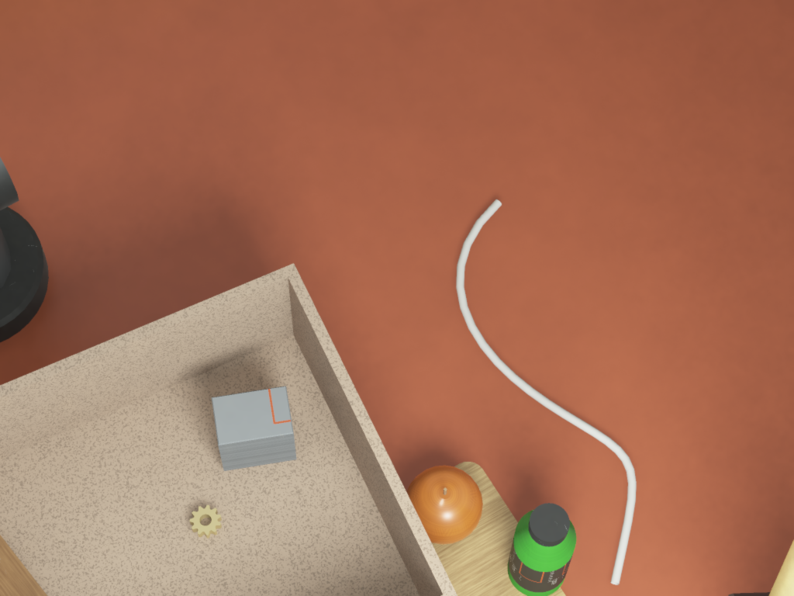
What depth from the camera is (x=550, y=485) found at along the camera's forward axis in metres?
1.57

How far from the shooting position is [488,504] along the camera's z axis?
1558 millimetres

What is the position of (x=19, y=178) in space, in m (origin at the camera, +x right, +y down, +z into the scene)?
(-0.330, -0.105, 1.677)

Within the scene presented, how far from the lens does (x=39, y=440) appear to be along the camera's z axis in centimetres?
156.7

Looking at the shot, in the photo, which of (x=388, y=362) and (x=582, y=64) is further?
(x=582, y=64)

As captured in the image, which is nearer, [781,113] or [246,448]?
[246,448]

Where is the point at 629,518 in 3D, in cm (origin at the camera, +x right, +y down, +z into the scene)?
(18.8, 17.8, 154.9)

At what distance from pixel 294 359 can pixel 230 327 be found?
0.08 m

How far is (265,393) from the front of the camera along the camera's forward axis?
4.999 feet

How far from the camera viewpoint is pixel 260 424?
4.963 feet

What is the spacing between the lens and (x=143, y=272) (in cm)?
164.1

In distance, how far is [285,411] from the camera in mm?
1518

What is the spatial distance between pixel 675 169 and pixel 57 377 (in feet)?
1.89

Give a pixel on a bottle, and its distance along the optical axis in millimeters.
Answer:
(541, 550), 1436 millimeters

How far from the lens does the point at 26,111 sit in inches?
67.09

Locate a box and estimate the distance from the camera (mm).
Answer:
[254,428], 1511 mm

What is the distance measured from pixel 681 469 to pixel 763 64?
39.8cm

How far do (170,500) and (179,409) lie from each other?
79 mm
